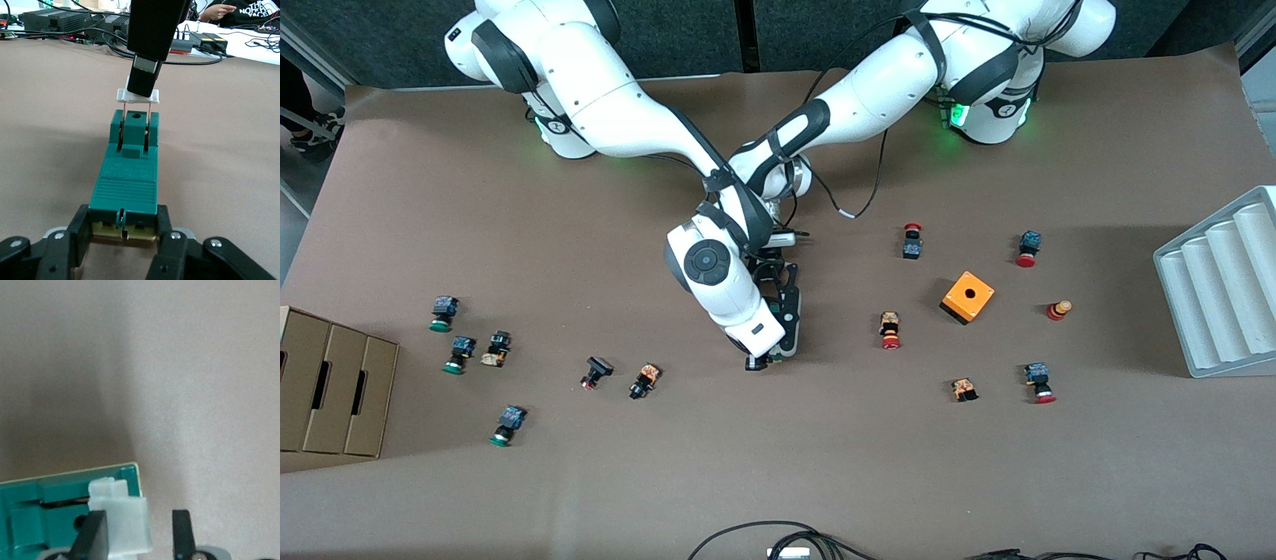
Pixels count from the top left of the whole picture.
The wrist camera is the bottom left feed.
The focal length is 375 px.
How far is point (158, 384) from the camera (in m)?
0.230
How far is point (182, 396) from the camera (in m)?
0.232
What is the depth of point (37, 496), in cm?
18.9
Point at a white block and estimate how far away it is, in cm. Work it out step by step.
Location: (119, 528)
Edge pixels: (110, 477), (133, 559)
Size in the image = √((133 − 110)² + (559 − 477)²) = 85 px
True size ≈ 3.9 cm
Distance from the camera = focal length × true size / size in the image = 375 × 3.9 / 85 = 17.2 cm
